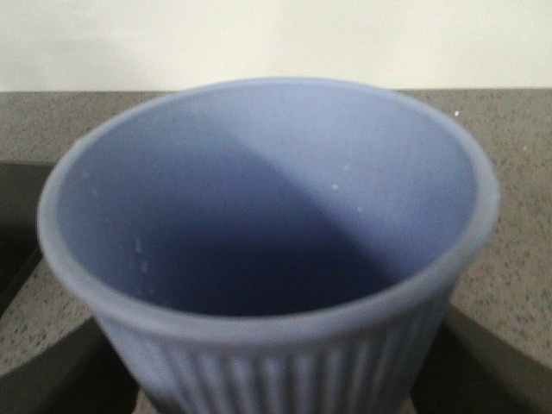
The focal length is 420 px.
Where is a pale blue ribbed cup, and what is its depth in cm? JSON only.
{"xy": [265, 239], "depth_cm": 14.3}
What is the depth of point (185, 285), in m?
0.126
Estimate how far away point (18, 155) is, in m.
0.347
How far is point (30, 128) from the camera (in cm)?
37.3
